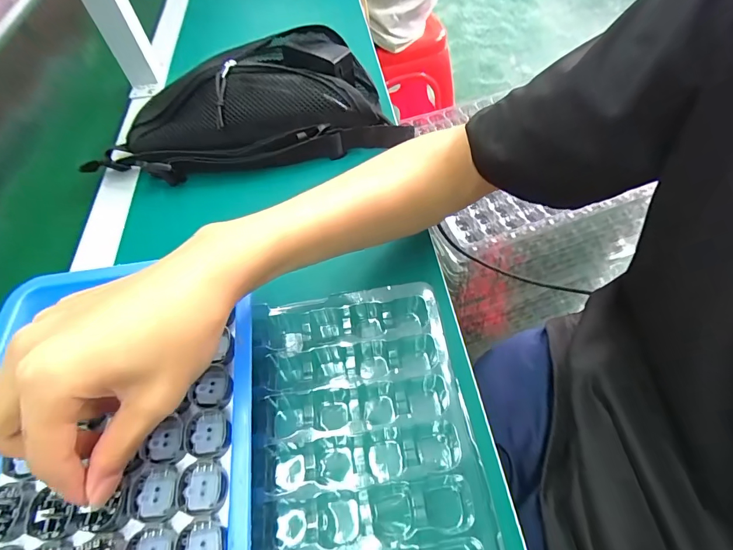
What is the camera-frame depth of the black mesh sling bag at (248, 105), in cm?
43.3
